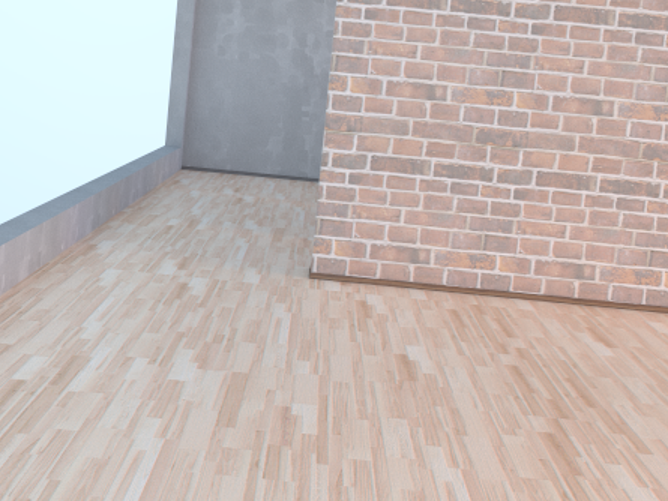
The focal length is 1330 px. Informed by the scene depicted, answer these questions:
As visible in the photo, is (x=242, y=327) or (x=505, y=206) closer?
(x=242, y=327)

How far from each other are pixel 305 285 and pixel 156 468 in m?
1.98

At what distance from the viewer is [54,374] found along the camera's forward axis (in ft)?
8.94

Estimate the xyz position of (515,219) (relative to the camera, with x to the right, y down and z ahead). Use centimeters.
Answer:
(58, -10, 427)

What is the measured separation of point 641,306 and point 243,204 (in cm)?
245

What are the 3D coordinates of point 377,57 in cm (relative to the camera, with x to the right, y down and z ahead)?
(14, -61, 420)

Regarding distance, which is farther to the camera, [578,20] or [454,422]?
[578,20]

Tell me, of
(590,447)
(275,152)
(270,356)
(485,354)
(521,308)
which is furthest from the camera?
(275,152)

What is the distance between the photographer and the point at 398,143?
423 cm

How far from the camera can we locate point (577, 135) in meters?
4.23

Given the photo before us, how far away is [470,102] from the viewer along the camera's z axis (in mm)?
4218

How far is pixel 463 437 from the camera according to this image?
2.58 metres

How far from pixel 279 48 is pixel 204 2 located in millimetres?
521

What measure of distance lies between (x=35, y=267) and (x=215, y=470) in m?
1.85

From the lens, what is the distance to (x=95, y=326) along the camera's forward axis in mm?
3230

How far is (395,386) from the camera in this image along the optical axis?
293cm

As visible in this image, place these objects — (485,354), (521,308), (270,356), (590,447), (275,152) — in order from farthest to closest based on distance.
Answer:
1. (275,152)
2. (521,308)
3. (485,354)
4. (270,356)
5. (590,447)

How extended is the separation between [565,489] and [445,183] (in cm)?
204

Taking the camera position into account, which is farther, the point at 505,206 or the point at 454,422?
the point at 505,206

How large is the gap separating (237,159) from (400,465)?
5.66 metres

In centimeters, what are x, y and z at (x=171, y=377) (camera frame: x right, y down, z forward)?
(-34, 27, 280)

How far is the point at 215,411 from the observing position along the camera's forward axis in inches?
101

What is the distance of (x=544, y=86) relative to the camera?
421 centimetres
